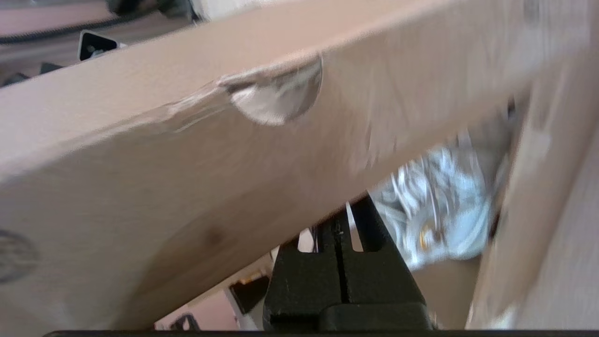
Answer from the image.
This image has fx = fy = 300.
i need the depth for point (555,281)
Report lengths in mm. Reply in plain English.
Point (555,281) has a depth from the camera of 326 mm.
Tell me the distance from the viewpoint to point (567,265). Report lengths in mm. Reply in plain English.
From the viewpoint of this photo, point (567,265) is 308 mm away.
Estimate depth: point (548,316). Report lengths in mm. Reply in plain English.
From the lens, point (548,316) is about 348 mm away.
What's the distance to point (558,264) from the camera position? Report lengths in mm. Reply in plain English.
Point (558,264) is at a depth of 316 mm.
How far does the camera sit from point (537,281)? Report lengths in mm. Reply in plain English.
From the lens, point (537,281) is about 345 mm away.
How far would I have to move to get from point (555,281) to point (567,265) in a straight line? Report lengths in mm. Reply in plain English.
The Euclidean distance from point (555,281) to point (567,265) measures 29 mm.
